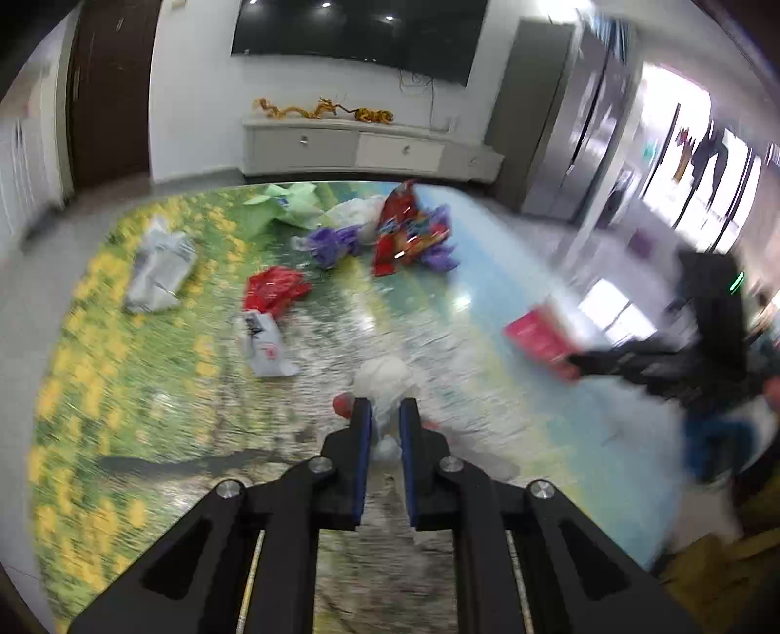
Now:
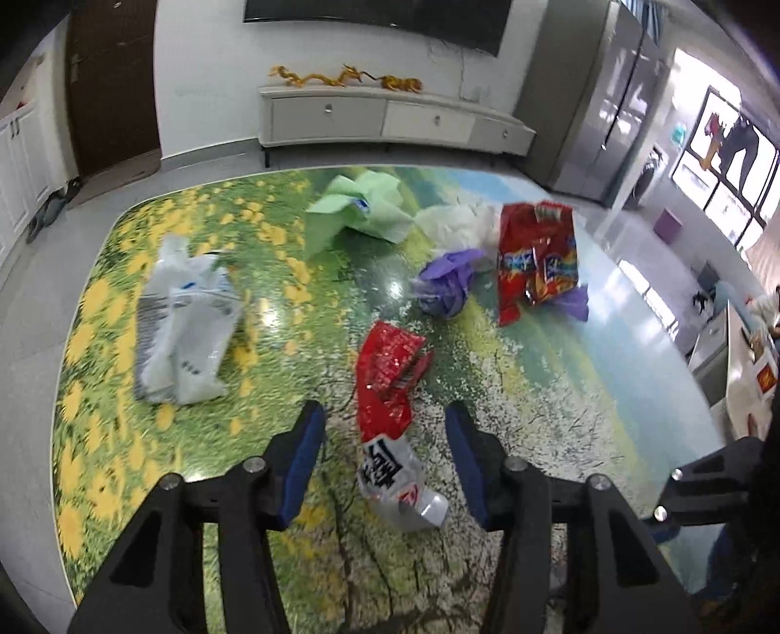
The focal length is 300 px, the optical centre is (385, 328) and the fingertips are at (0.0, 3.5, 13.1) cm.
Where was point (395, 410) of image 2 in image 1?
[271, 308]
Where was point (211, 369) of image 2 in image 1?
[172, 291]
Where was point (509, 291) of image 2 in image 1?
[380, 249]
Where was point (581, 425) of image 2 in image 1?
[441, 343]
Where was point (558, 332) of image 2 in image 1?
[433, 284]
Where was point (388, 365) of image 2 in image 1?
[273, 282]
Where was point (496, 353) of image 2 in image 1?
[366, 291]
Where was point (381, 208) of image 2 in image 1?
[299, 205]
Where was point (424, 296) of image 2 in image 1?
[308, 250]
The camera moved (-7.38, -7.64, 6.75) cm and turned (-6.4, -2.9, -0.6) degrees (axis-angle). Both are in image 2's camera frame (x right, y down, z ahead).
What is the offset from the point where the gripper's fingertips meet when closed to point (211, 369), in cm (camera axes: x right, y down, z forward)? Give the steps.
Match in image 1: (172, 291)
Lens distortion: too large to triangulate
Estimated depth ~ 13.3 cm
Right of the camera ~ -8.9 cm
Down from the camera ~ 2.1 cm
Offset = (right, down, depth) - fingertips = (-8.9, 2.1, 13.3) - (0.0, 3.5, 13.1) = (-8.9, -1.4, 0.2) cm
Between the fingers? no
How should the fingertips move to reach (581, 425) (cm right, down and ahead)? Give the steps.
Match in image 1: (441, 343)
Lens distortion: too large to triangulate
Estimated depth ~ 15.8 cm
Right of the camera ~ 12.9 cm
Down from the camera ~ 6.3 cm
Offset = (right, down, depth) - fingertips = (12.9, 6.3, 15.8) - (0.0, 3.5, 13.1) = (12.9, 2.8, 2.7) cm
Between the fingers? no
